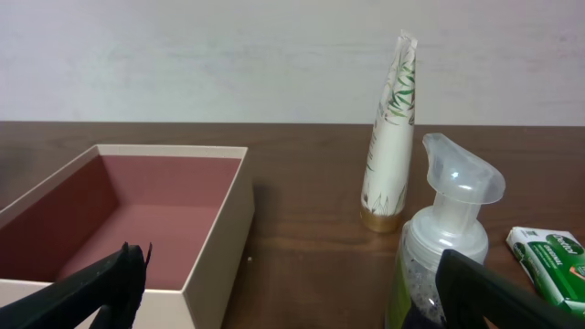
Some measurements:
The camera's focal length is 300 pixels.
Operator question: is the bottle @ column 443, row 228 to the gripper's left in this view? Return a boolean.
false
Distance of the bottle @ column 443, row 228 from the lens?
about 6.3 inches
If you want to line up with the toothpaste tube, is it a left or a right move?
right
Along the gripper's pointing direction, how far is the fingertip plane from the toothpaste tube?
about 5.7 inches
